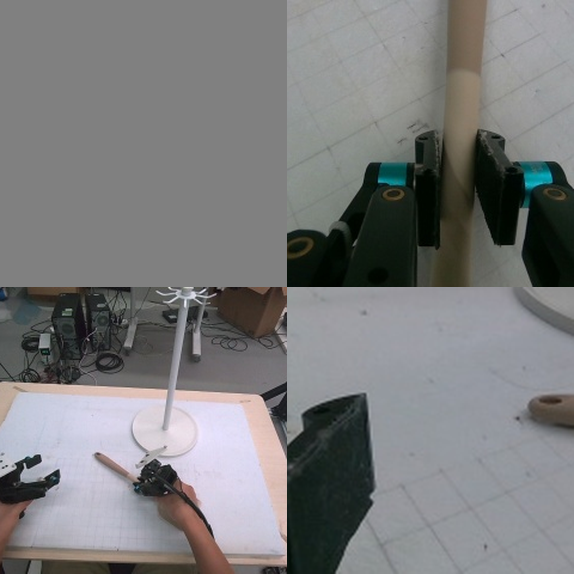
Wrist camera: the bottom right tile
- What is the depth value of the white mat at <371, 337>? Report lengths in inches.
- Approximately 12.0 in.
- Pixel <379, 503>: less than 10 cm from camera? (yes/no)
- No.
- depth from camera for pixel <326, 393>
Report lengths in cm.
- Approximately 24.7 cm.
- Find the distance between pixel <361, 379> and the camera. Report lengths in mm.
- Approximately 260 mm.
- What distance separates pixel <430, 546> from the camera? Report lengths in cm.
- Approximately 17.2 cm.
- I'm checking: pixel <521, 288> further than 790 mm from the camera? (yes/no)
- No.
